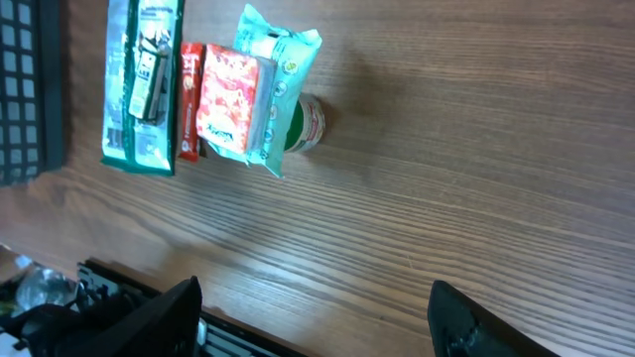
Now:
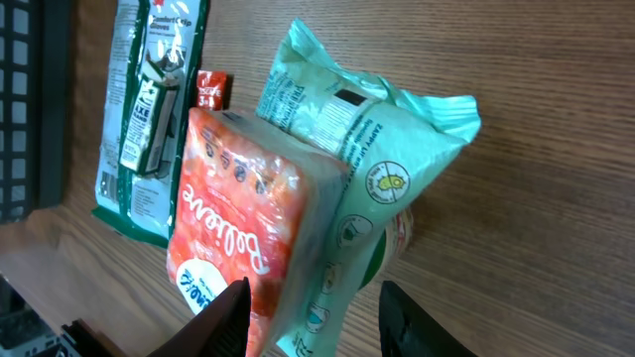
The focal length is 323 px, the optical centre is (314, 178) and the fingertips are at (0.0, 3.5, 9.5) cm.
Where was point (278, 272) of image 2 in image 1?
[251, 102]
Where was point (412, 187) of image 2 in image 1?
[299, 67]
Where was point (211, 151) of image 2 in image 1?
[219, 59]
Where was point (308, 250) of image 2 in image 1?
[262, 95]
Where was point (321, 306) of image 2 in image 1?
[270, 128]
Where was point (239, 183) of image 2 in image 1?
[232, 69]
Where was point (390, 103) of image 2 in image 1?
[290, 37]
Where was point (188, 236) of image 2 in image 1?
[208, 104]
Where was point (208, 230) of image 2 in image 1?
[219, 97]
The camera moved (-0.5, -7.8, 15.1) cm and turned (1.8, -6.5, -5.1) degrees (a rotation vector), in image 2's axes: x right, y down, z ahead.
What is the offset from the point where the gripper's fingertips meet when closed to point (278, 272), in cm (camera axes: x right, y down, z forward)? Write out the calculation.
Same point in image 1: (251, 102)
Lens distortion: small
With the camera's turn undone = (251, 102) rotated by (-1.8, 6.5, 5.1) degrees = (295, 110)
Disparity in y = 110 - 272 = -162 px
Pixels from centre = 110 - 178 = -68 px
Depth = (focal length * move down - pixels from centre * move ahead) / disparity = (323 * (-7.8) - (-68) * 15.1) / (-162) = (-2519.4 - (-1026.8)) / (-162) = -1492.6 / (-162) = 9.2 cm
Right of the camera = (x - centre x) * depth / focal length = (278 - 314) * 9.2 / 323 = -1.0 cm
Down from the camera = (y - centre y) * depth / focal length = (272 - 178) * 9.2 / 323 = 2.7 cm
From the fingertips = (right, down, depth) - fingertips = (-1.0, 2.7, 9.2) - (0.0, 3.5, 9.5) = (-1.0, -0.8, -0.3) cm
Between the fingers? yes
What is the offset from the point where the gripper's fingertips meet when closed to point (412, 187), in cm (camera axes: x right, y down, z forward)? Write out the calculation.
Same point in image 1: (299, 67)
Lens distortion: small
With the camera's turn undone = (299, 67) rotated by (-1.8, 6.5, 5.1) degrees = (345, 79)
Disparity in y = 79 - 187 = -108 px
Pixels from centre = 79 - 178 = -99 px
Depth = (focal length * move down - pixels from centre * move ahead) / disparity = (323 * (-7.8) - (-99) * 15.1) / (-108) = (-2519.4 - (-1494.9)) / (-108) = -1024.5 / (-108) = 9.5 cm
Right of the camera = (x - centre x) * depth / focal length = (412 - 314) * 9.5 / 323 = 2.9 cm
Down from the camera = (y - centre y) * depth / focal length = (187 - 178) * 9.5 / 323 = 0.3 cm
From the fingertips = (right, down, depth) - fingertips = (2.9, 0.3, 9.5) - (0.0, 3.5, 9.5) = (2.9, -3.2, 0.0) cm
Between the fingers? no
